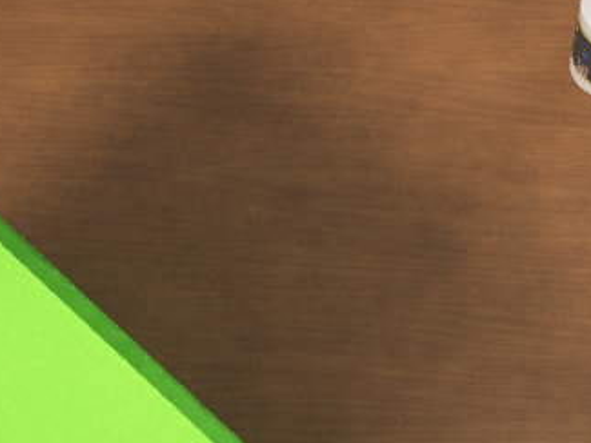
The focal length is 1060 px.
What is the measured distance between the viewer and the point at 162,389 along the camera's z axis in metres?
0.54

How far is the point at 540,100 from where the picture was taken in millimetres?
920

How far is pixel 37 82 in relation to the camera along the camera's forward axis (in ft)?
3.26

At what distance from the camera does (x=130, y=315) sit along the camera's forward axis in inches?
35.47

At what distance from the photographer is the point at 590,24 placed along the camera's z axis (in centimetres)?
83.3

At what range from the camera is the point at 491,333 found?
0.85 m
